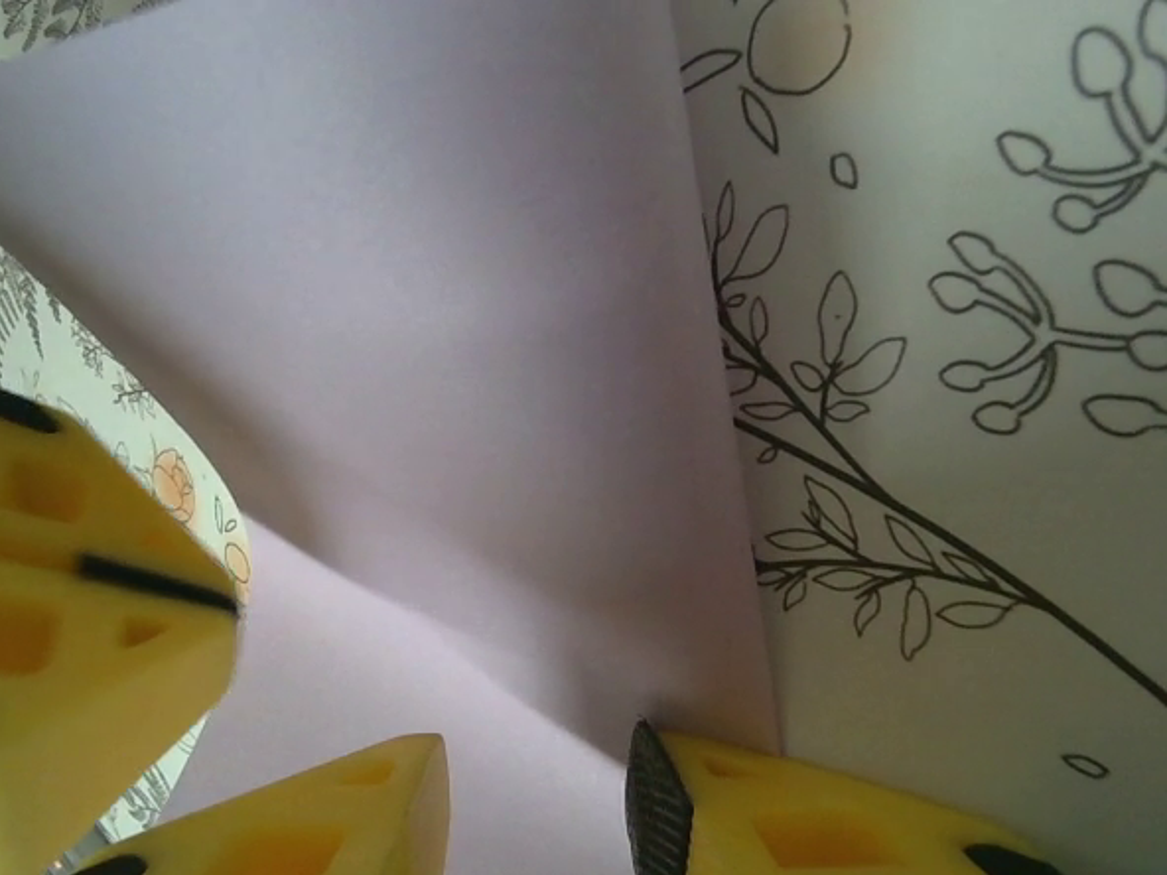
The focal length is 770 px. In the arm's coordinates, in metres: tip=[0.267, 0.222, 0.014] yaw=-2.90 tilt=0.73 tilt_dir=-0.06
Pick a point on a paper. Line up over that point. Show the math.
Paper: at (933, 176)
Spot straight below the gripper: (586, 740)
Gap right in the image ≈ 0.034 m
Gap up in the image ≈ 0.065 m
Image right, in the arm's axes = (cos(yaw), sin(yaw)) = (cos(-2.90), sin(-2.90)) = (-0.971, -0.239)
Image up, in the arm's axes = (-sin(yaw), cos(yaw)) = (0.239, -0.971)
Move = gap right * image right + gap up * image up = 0.034 * (-0.971, -0.239) + 0.065 * (0.239, -0.971) = (-0.017, -0.071) m
New position = tip + move = (0.267, 0.222) + (-0.017, -0.071) = (0.250, 0.151) m
Distance to move = sqrt((-0.017)^2 + (-0.071)^2) = 0.073 m
Already lined up (within 0.02 m)? 0.073 >= 0.02, so no
